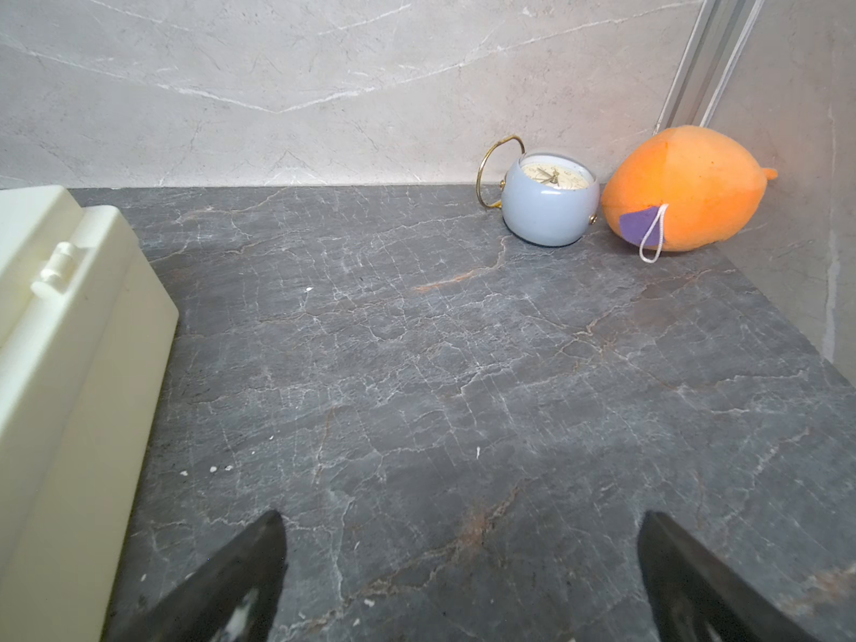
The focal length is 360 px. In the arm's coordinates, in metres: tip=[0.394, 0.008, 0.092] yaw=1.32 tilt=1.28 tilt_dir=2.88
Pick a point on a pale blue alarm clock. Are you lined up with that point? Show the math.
Pale blue alarm clock: at (547, 199)
Spot straight below the gripper: (466, 602)
Gap right in the picture ≈ 0.059 m
Gap up in the picture ≈ 0.250 m
Picture right, in the arm's axes = (cos(yaw), sin(yaw)) = (cos(1.32), sin(1.32)) = (0.248, 0.969)
Picture up, in the arm's axes = (-sin(yaw), cos(yaw)) = (-0.969, 0.248)
Move = gap right × picture right + gap up × picture up = 0.059 × (0.248, 0.969) + 0.250 × (-0.969, 0.248) = (-0.228, 0.119) m
Goal = tip + move = (0.394, 0.008) + (-0.228, 0.119) = (0.166, 0.127) m
Length of the move = √((-0.228)² + 0.119²) = 0.257 m
Lined up (within 0.02 m)? 0.257 ≥ 0.02, so no
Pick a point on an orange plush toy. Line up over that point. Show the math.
Orange plush toy: at (687, 183)
Spot straight below the gripper: (466, 602)
Gap right in the picture ≈ 0.156 m
Gap up in the picture ≈ 0.229 m
Picture right, in the arm's axes = (cos(yaw), sin(yaw)) = (cos(1.32), sin(1.32)) = (0.248, 0.969)
Picture up, in the arm's axes = (-sin(yaw), cos(yaw)) = (-0.969, 0.248)
Move = gap right × picture right + gap up × picture up = 0.156 × (0.248, 0.969) + 0.229 × (-0.969, 0.248) = (-0.183, 0.208) m
Goal = tip + move = (0.394, 0.008) + (-0.183, 0.208) = (0.211, 0.216) m
Length of the move = √((-0.183)² + 0.208²) = 0.277 m
Lined up before the move (within 0.02 m)? 0.277 ≥ 0.02, so no
